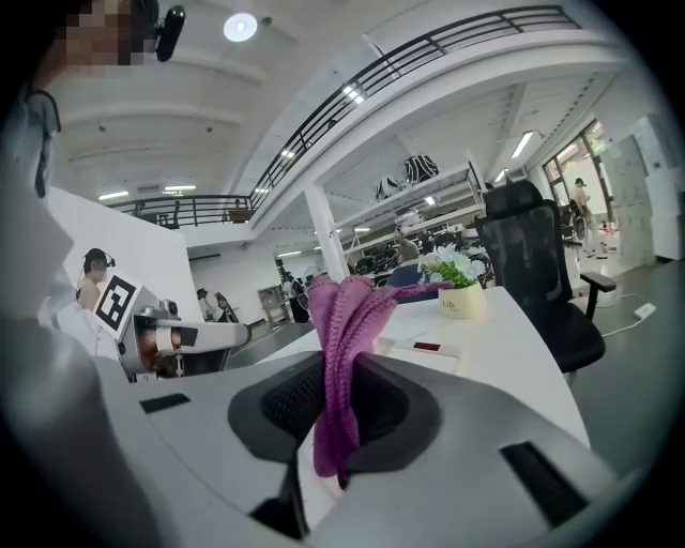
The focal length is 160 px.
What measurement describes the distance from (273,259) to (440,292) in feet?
18.32

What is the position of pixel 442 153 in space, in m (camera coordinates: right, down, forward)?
(2.028, -2.337, 2.460)

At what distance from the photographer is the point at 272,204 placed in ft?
10.34

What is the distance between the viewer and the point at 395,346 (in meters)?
0.23

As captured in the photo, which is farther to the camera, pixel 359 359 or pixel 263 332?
pixel 263 332

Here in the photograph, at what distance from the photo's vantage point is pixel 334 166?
2.07 m

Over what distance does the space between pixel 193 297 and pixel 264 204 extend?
2.38 m

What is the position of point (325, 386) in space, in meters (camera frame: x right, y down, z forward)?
(-0.008, 0.069, 0.085)

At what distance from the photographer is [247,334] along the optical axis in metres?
0.17

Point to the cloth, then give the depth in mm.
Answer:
[345, 343], 93 mm

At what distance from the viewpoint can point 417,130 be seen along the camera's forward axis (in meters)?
1.79

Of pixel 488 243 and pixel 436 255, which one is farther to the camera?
pixel 488 243

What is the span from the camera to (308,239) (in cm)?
541.2

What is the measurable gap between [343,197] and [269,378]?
4.21m

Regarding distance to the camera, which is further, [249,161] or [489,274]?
[249,161]

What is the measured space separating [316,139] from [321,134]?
0.772 feet

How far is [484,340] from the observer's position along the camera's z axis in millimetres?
233

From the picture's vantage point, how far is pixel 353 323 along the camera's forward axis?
96 mm
